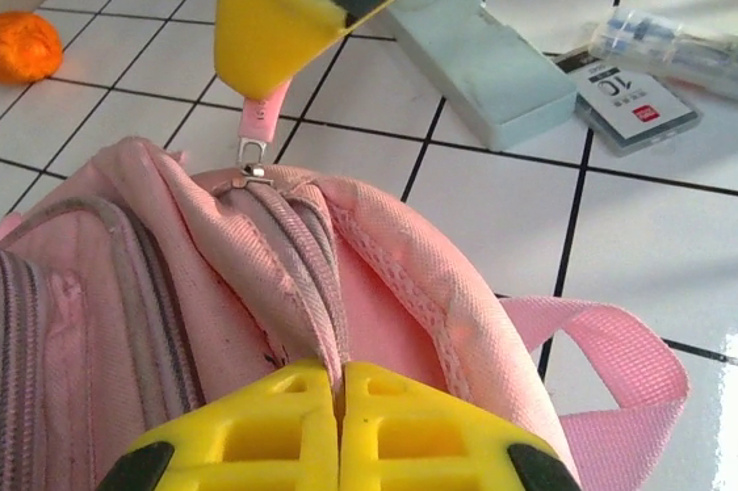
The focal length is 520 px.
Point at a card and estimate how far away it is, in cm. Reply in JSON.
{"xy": [636, 105], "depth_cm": 32.6}
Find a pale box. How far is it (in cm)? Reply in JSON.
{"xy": [478, 53], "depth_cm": 36.4}
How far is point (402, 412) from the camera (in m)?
0.072
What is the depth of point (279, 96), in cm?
14.9
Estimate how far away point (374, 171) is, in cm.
35.5
